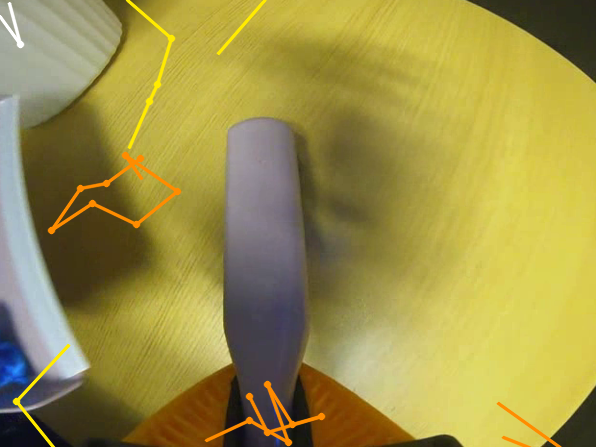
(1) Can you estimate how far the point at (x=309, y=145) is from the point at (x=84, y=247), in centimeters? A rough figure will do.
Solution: roughly 18 centimetres
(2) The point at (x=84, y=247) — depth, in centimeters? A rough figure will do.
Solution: roughly 19 centimetres
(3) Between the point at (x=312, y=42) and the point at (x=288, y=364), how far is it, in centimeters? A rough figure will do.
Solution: roughly 23 centimetres
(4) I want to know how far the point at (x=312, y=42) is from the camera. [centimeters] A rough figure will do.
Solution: roughly 19 centimetres
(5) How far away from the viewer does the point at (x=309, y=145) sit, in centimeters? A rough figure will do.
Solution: roughly 19 centimetres
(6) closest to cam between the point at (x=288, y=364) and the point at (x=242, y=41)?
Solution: the point at (x=288, y=364)
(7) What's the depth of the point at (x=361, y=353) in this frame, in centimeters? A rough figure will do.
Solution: roughly 18 centimetres
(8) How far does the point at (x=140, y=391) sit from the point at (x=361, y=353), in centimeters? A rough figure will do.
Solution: roughly 17 centimetres
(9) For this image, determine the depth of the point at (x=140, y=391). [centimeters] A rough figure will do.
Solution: roughly 18 centimetres
